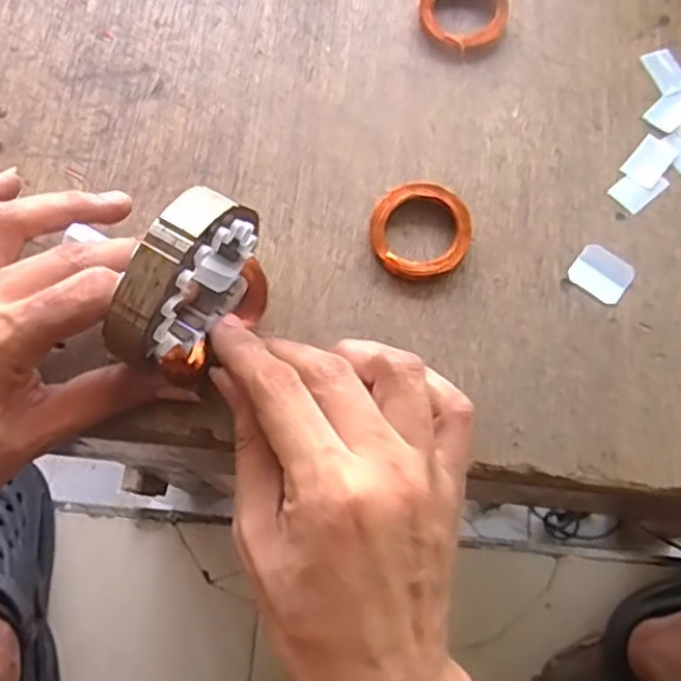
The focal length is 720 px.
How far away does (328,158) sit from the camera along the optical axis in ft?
1.11

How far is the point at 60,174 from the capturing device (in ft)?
1.11

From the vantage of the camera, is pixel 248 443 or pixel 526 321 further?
pixel 526 321

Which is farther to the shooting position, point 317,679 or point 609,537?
point 609,537

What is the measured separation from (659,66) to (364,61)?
5.71 inches

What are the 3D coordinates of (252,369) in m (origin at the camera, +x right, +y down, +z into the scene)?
(-0.032, 0.010, 0.267)

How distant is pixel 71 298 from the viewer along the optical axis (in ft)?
0.85

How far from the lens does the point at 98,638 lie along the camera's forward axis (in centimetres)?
75.4

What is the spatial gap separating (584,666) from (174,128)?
2.114 ft

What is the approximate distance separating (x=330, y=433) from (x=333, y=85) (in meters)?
0.18

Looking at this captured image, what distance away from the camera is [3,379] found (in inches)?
10.32

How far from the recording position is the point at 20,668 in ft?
2.20

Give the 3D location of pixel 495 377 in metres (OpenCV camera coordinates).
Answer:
(0.065, 0.015, 0.309)

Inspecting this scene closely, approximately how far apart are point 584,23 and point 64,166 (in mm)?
270

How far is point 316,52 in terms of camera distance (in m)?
0.35

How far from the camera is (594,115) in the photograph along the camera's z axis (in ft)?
1.12

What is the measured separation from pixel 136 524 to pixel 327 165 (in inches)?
21.96

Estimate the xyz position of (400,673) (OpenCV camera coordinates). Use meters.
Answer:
(0.020, 0.110, 0.256)

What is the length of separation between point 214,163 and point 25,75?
0.368 feet

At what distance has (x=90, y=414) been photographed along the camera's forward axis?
28.8cm

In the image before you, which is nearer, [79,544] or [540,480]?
[540,480]

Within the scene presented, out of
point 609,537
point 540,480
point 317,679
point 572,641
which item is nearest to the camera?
point 317,679

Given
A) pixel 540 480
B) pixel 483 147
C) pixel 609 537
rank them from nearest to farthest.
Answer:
pixel 540 480, pixel 483 147, pixel 609 537
